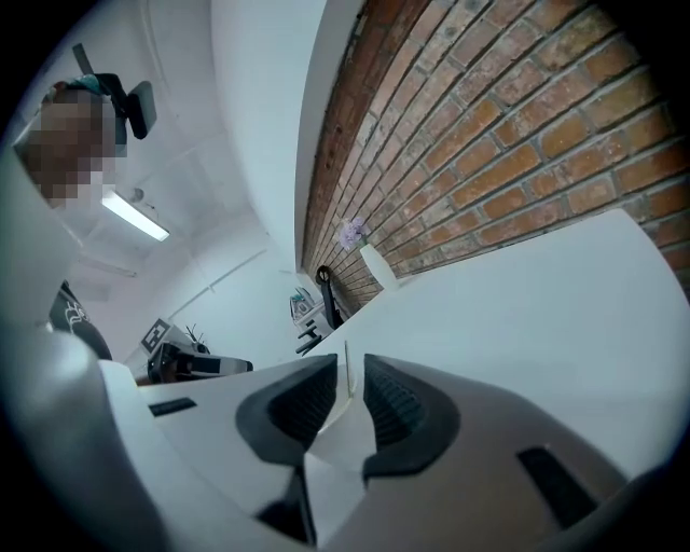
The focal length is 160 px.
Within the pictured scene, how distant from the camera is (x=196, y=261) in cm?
244.6

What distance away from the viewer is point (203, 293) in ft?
7.852

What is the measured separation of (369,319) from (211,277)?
321.9 centimetres

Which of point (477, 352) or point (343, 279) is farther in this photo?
point (343, 279)

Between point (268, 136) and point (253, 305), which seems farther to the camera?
point (253, 305)

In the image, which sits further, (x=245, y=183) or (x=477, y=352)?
(x=245, y=183)

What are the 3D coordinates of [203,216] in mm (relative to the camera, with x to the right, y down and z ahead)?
(-2621, -1084, 2316)

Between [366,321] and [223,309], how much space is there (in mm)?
2984

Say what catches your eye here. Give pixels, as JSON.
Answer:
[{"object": "thin spoon handle", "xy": [347, 371]}]

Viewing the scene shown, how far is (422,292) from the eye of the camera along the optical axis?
0.457 meters

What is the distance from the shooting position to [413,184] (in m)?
0.436

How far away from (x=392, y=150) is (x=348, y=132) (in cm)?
20.6

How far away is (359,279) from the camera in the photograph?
1179 millimetres

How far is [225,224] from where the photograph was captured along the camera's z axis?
8.937ft

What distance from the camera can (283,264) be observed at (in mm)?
2938

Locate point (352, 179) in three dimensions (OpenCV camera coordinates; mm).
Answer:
(21, -407, 634)

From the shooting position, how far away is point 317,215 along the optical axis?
3.664 ft

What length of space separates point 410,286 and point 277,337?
2.751 m
